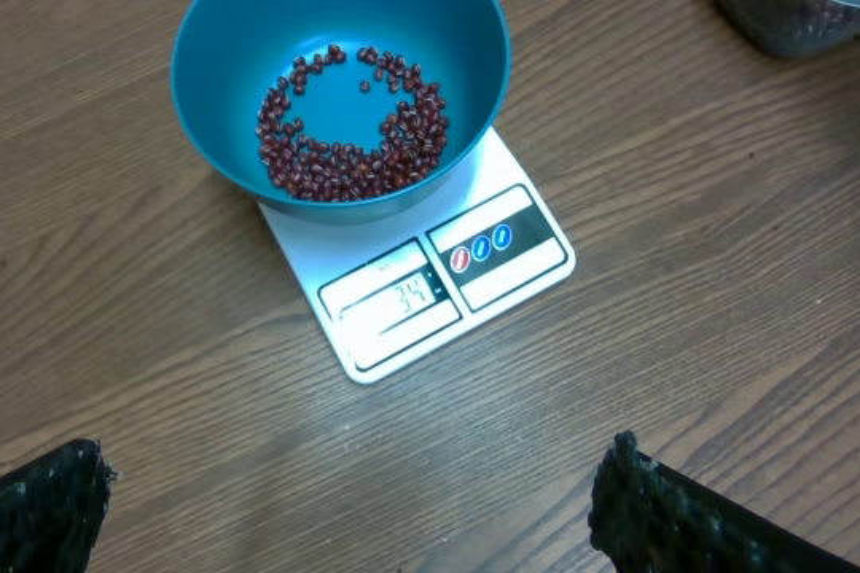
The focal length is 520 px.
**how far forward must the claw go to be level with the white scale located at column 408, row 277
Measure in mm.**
204 millimetres

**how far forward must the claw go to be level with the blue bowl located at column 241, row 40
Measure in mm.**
260 millimetres

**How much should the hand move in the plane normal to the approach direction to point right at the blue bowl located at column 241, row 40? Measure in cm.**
left 7 centimetres / up 7 centimetres

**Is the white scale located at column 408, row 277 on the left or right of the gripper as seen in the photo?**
right

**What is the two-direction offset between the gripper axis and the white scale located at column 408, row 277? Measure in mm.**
right 29 millimetres / down 56 millimetres

